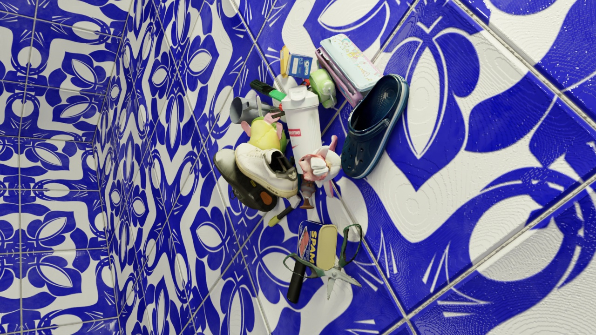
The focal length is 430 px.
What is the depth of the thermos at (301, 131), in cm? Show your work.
Edges: (296, 86), (312, 153)
Physical size across the line of sight ≈ 17.7 cm
Size in pixels = √((312 − 296)² + (153 − 86)²) = 69 px
Distance from the camera = focal length × physical size / size in pixels = 430 × 17.7 / 69 = 110.3 cm
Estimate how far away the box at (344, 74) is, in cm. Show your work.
Edges: (322, 39), (368, 92)
Physical size across the line of sight ≈ 16.9 cm
Size in pixels = √((368 − 322)² + (92 − 39)²) = 70 px
Distance from the camera = focal length × physical size / size in pixels = 430 × 16.9 / 70 = 103.8 cm
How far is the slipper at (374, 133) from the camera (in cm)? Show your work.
Edges: (397, 74), (347, 176)
Physical size across the line of sight ≈ 25.2 cm
Size in pixels = √((397 − 347)² + (176 − 74)²) = 114 px
Distance from the camera = focal length × physical size / size in pixels = 430 × 25.2 / 114 = 95.1 cm
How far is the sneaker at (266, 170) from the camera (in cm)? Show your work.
Edges: (236, 147), (298, 189)
Physical size across the line of sight ≈ 20.5 cm
Size in pixels = √((298 − 236)² + (189 − 147)²) = 75 px
Distance from the camera = focal length × physical size / size in pixels = 430 × 20.5 / 75 = 117.5 cm
